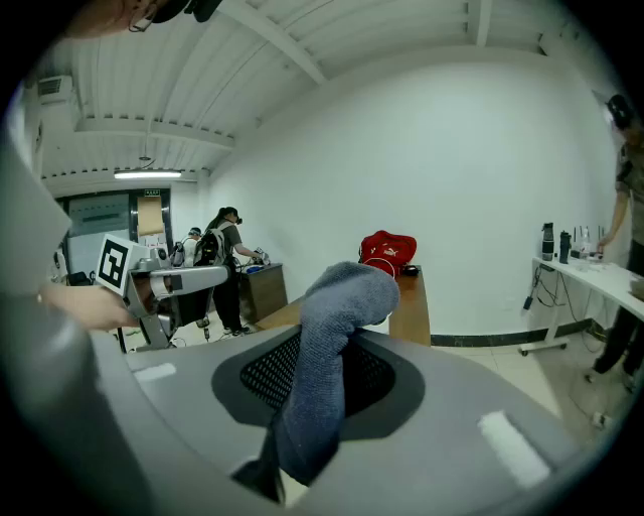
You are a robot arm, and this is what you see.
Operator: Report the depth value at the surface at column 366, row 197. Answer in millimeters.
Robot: Maybe 1223 millimeters.
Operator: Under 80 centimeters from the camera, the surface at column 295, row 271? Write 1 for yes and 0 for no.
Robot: 0
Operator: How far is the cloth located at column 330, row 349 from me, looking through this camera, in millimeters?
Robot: 82 millimeters.
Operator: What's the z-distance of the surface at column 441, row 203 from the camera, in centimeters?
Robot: That's 92.8 centimeters.
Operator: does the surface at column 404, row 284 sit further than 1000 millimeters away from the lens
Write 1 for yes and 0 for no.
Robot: 0
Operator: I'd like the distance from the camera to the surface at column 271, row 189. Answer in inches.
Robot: Depth: 71.7 inches.
